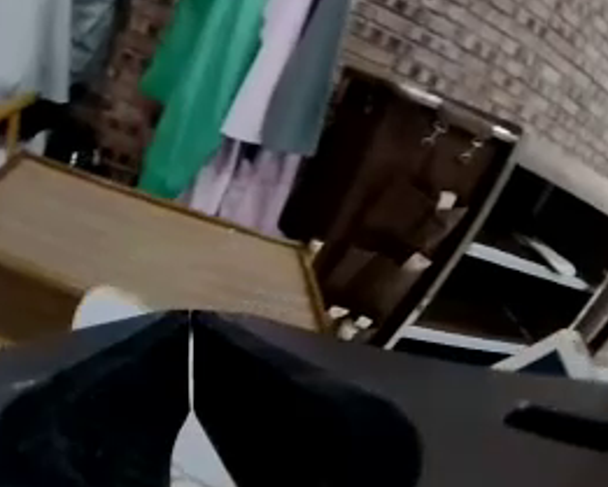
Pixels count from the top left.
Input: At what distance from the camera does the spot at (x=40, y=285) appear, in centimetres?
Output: 58.2 centimetres
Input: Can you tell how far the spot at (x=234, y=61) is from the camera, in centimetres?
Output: 58.1 centimetres
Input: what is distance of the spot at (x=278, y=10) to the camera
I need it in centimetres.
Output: 56.0 centimetres
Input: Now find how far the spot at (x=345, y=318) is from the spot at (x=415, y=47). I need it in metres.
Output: 0.847 metres
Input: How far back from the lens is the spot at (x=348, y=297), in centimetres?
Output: 91.7 centimetres
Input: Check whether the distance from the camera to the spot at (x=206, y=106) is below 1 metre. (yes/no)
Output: yes
